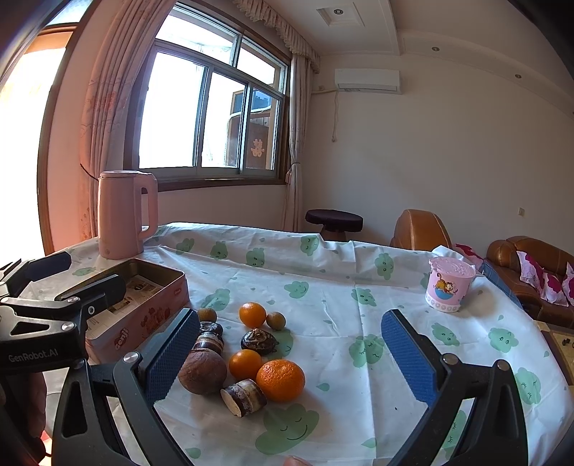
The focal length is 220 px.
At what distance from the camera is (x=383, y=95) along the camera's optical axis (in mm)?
1953

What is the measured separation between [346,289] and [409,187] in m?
2.241

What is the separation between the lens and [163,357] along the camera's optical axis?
0.069m

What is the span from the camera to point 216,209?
1665 millimetres

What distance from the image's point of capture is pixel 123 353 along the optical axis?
0.185 meters

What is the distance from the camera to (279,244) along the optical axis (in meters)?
0.503

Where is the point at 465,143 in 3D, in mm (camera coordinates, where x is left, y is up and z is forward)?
(-1967, 1157, 1659)

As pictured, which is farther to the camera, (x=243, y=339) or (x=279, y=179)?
(x=279, y=179)

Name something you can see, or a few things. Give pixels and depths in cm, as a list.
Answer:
- pink cup (450, 283): 31.8 cm
- large orange (280, 379): 17.3 cm
- brown round fruit (202, 371): 16.1 cm

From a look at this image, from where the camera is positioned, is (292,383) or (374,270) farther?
(374,270)

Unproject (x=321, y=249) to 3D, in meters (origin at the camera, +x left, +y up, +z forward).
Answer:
(-0.071, -0.006, 0.483)

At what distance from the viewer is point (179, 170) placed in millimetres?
1332

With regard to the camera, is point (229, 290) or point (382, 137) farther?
point (382, 137)

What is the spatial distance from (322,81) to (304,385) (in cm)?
304.9

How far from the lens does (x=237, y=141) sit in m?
1.826

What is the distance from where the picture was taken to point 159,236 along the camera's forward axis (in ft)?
1.735

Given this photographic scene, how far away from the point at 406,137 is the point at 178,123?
7.386ft

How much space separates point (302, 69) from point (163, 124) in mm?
1781
